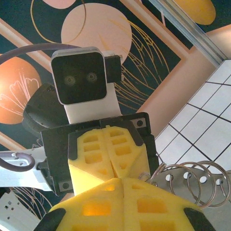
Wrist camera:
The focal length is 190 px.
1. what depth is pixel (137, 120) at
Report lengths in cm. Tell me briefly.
Roughly 18.8 cm.
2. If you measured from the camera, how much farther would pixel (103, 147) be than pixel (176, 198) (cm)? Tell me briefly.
Around 5.9 cm deeper.
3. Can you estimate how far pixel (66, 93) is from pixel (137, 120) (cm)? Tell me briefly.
approx 7.2 cm
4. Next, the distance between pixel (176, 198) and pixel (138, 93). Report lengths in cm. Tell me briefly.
Around 68.7 cm, point to point.
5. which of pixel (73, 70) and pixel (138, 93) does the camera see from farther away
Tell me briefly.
Looks like pixel (138, 93).
